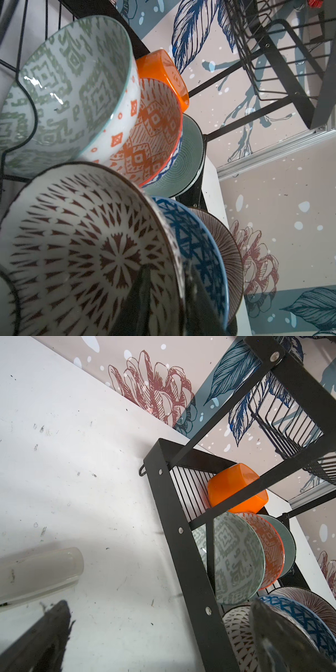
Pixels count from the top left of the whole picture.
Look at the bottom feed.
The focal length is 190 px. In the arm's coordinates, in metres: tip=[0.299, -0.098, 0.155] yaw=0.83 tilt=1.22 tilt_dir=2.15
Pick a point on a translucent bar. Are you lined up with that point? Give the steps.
Translucent bar: pixel (8, 586)
Where the gripper would land if it went straight down: (75, 636)
Error right in the image ≈ -0.070 m
Error up in the image ≈ 0.024 m
Image right, in the arm's axes = (cos(yaw), sin(yaw)) = (cos(0.83), sin(0.83)) = (0.675, 0.738)
Image up, in the arm's axes = (-sin(yaw), cos(yaw)) = (-0.738, 0.675)
Move = error right · image right + error up · image up = -0.070 · (0.675, 0.738) + 0.024 · (-0.738, 0.675) = (-0.065, -0.035) m
Goal = tip + move = (0.299, -0.098) + (-0.065, -0.035) = (0.234, -0.133) m
Distance to move = √((-0.065)² + (-0.035)²) = 0.074 m
Lined up (within 0.02 m)? 0.074 ≥ 0.02, so no
